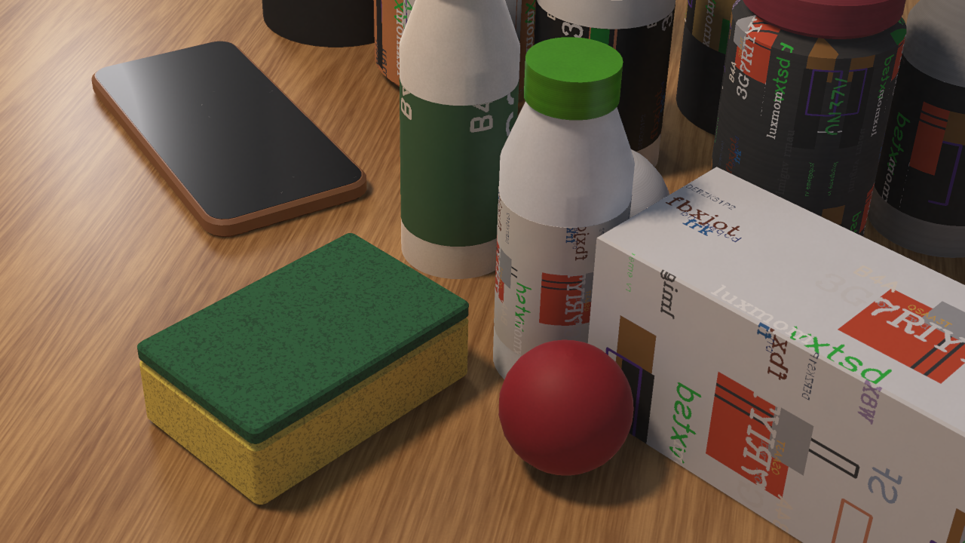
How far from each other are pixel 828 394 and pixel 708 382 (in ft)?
0.15

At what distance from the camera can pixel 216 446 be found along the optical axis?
45.5 centimetres

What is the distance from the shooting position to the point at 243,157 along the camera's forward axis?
0.61m

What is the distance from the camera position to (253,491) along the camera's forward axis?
450 millimetres

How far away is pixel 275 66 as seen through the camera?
69.1 cm

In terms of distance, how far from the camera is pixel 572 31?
57.3 centimetres

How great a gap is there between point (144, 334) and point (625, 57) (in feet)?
0.70

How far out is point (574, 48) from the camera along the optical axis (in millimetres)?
455

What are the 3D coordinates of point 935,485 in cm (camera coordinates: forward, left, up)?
(39.9, -12.4, -5.8)

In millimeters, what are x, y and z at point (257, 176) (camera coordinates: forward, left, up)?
(596, 92, 39)

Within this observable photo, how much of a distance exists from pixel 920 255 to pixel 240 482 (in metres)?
0.28

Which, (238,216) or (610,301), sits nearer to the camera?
(610,301)

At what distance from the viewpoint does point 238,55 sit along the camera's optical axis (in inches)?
26.84

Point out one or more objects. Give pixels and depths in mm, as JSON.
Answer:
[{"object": "phone", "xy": [228, 138], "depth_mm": 620}, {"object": "ball", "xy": [565, 407], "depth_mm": 443}]

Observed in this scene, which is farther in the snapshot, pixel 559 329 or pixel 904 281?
pixel 559 329

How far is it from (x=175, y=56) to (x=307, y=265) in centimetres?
21.6

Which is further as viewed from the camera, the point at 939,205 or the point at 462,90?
the point at 939,205

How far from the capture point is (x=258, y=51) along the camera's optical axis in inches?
27.68
